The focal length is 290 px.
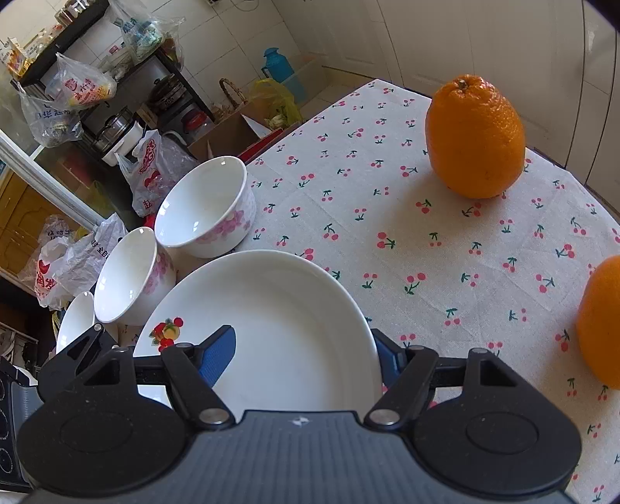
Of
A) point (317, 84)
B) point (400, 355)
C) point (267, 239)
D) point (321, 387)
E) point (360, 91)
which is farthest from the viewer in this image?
point (317, 84)

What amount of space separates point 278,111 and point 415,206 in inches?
45.03

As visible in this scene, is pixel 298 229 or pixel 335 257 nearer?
pixel 335 257

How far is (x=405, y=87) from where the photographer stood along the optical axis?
1007 millimetres

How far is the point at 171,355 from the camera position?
8.4cm

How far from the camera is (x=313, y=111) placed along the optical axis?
137.5cm

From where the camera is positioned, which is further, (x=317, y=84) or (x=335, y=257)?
(x=317, y=84)

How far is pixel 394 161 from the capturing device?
24.7cm

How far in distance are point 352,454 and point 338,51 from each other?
160.5 centimetres

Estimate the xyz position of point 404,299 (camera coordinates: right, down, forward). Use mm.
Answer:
(71, 23, 188)

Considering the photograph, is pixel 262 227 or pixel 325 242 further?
pixel 262 227

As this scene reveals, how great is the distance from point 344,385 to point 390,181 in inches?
7.15

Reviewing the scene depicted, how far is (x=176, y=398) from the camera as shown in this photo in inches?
2.60

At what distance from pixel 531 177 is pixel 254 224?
0.265 m

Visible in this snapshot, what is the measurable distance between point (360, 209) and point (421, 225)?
0.055 meters

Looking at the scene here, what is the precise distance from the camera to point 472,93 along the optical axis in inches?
5.19

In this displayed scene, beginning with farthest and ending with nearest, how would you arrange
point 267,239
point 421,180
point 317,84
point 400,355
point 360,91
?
point 317,84 → point 360,91 → point 267,239 → point 421,180 → point 400,355

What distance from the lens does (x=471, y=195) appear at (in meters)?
0.185

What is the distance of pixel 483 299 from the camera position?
16.2 cm

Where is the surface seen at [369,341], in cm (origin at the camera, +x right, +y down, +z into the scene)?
(3.0, 3.3, 11.9)

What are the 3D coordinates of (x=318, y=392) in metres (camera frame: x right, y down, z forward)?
(0.009, 0.063, 0.135)

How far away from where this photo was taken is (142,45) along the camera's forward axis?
2.537ft

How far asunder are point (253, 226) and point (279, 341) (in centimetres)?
15.2
